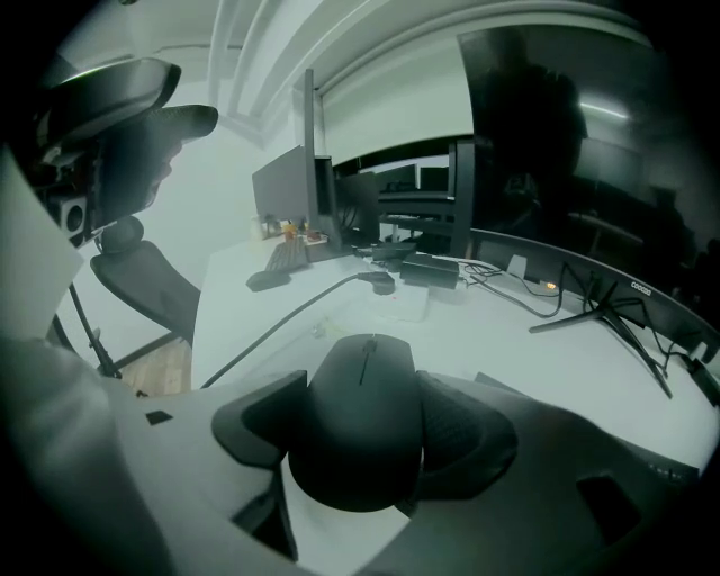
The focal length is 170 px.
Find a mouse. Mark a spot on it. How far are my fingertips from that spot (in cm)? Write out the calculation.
Where the fingertips would meet: at (350, 368), depth ≈ 10.7 cm
Mouse: at (268, 279), depth ≈ 38.0 cm
Forward = object depth - fingertip depth = 38.0 - 10.7 = 27.3 cm
Right of the fingertips ≈ -21.6 cm
Down from the fingertips ≈ -7.5 cm
Total distance = sqrt(forward^2 + right^2 + down^2) = sqrt(27.3^2 + (-21.6)^2 + (-7.5)^2) = 35.6 cm
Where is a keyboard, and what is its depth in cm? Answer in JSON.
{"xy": [288, 257], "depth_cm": 52.2}
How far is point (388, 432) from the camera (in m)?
0.069
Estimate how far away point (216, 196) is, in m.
1.212
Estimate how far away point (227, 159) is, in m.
1.152
